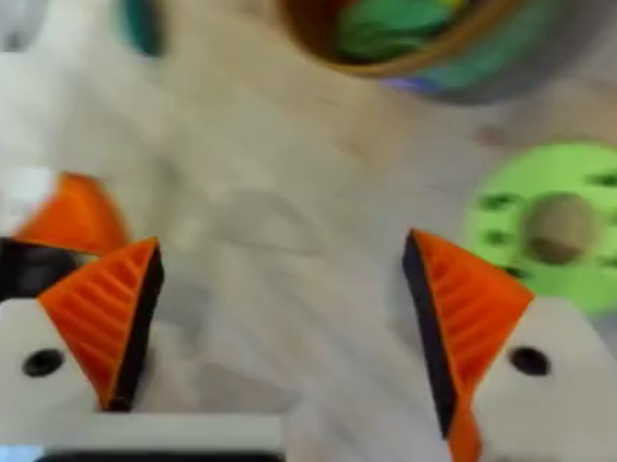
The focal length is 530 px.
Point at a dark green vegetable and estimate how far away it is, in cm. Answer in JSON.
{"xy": [141, 13], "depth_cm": 49.0}
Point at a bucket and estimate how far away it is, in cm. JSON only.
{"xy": [422, 29], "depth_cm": 23.1}
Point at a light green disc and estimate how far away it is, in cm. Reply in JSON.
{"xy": [570, 223], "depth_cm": 26.8}
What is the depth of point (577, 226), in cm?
26.6
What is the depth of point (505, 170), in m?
0.275
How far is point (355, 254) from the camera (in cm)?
35.0
